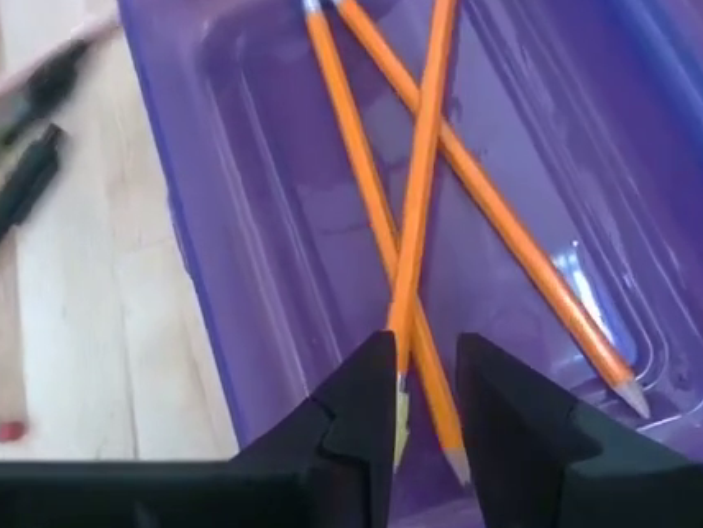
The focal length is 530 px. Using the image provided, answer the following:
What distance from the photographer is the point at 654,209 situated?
157 mm

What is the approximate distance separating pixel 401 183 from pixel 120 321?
4.50 inches

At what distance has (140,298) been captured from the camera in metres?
0.200

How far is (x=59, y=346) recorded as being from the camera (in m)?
0.204

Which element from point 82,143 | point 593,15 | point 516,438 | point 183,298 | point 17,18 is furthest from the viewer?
point 17,18

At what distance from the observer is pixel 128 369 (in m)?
0.195

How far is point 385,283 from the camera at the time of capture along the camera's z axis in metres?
0.175

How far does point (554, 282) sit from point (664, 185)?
0.141 feet

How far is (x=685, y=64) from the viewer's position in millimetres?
135

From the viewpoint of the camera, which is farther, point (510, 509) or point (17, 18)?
point (17, 18)

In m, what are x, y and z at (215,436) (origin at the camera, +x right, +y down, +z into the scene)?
(-0.045, 0.058, 0.181)

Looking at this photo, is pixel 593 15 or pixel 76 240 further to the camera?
pixel 76 240

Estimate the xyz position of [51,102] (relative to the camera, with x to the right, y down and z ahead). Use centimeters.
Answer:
(-12.6, -6.8, 22.8)

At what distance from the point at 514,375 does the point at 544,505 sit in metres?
0.022

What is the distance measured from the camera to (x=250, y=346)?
0.170 metres

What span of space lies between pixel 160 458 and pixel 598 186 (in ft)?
0.559

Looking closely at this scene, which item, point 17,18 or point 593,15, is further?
point 17,18

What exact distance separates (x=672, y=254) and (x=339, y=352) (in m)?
0.106

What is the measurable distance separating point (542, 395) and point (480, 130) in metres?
0.122

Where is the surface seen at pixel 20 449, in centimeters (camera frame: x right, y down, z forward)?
(-12.0, 6.8, 19.8)

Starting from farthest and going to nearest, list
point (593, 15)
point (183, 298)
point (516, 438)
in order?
1. point (183, 298)
2. point (593, 15)
3. point (516, 438)

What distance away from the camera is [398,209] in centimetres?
17.9

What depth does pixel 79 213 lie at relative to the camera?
215 millimetres
